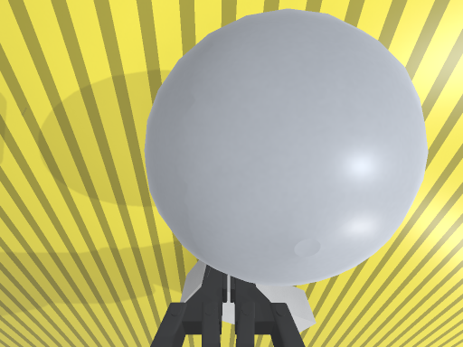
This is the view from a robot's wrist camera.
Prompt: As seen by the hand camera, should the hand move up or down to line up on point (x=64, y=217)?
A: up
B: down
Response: A: up

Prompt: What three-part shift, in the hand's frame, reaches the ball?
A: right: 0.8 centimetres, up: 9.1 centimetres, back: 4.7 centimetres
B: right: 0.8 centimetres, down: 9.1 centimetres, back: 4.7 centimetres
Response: A: right: 0.8 centimetres, up: 9.1 centimetres, back: 4.7 centimetres

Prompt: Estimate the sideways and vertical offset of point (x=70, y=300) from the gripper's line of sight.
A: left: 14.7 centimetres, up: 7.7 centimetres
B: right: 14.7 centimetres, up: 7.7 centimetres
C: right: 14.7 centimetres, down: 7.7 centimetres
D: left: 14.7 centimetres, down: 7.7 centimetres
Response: D: left: 14.7 centimetres, down: 7.7 centimetres

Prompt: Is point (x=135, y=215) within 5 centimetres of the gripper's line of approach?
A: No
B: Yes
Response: A: No

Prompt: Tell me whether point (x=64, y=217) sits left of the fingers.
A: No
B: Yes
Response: B: Yes

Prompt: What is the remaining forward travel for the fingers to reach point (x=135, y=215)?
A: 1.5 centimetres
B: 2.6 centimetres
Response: A: 1.5 centimetres

